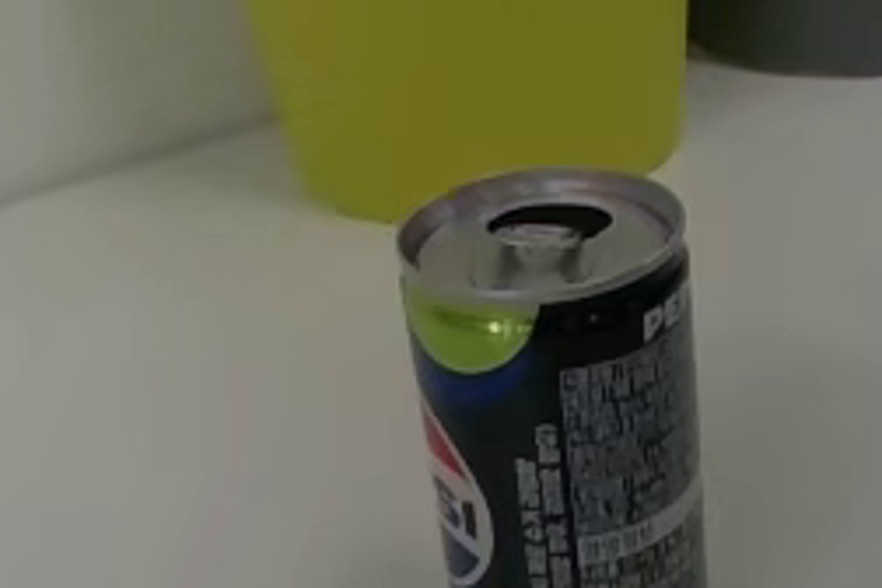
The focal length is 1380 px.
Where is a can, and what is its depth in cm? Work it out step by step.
Pixel: (554, 355)
Endpoints: (432, 466), (693, 444)
Size in pixels = sqrt((693 - 432)^2 + (466 - 444)^2) = 262 px
True size: about 4.9 cm
Depth = focal length * true size / size in pixels = 1380 * 4.9 / 262 = 25.8 cm
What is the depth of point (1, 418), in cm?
42.3
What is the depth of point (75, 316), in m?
0.479
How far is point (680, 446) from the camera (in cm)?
25.5
